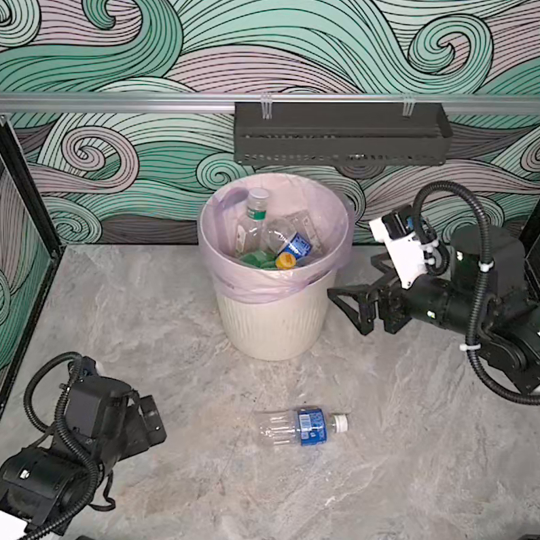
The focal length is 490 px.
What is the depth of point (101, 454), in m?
0.561
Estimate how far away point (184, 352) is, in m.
1.039
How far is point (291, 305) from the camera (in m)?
0.825
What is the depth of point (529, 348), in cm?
46.6
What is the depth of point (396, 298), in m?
0.590
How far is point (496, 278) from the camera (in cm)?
48.7
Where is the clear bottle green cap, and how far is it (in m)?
(254, 238), 0.971 m
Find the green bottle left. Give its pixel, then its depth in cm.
(261, 259), 92.1 cm
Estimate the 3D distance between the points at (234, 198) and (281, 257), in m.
0.213
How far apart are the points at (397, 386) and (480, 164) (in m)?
0.534
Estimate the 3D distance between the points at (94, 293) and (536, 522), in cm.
98.4
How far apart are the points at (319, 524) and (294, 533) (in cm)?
4.5
